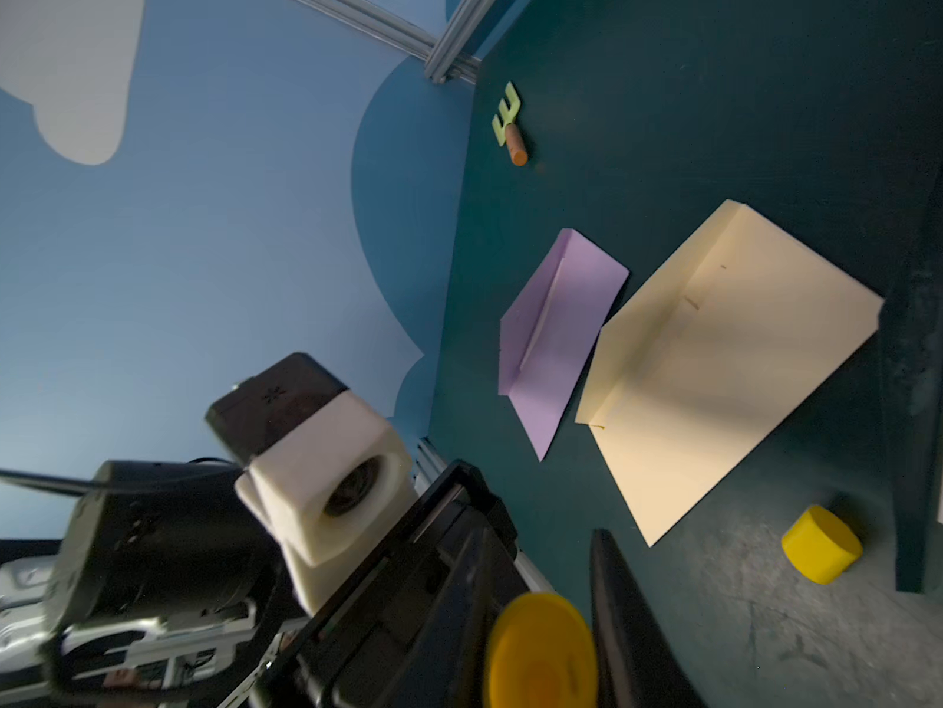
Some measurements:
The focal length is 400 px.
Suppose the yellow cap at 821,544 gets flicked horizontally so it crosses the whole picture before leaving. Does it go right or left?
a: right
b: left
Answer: b
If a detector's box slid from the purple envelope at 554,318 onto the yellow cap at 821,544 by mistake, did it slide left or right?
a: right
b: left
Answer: a
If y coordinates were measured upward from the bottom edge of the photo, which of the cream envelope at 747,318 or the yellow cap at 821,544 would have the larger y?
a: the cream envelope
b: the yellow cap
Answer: a
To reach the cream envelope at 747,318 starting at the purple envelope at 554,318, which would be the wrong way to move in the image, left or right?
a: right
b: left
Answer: b
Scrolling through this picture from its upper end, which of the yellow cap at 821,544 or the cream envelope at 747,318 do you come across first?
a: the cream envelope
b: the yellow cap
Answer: a
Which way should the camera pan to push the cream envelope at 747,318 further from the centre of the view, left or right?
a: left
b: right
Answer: a
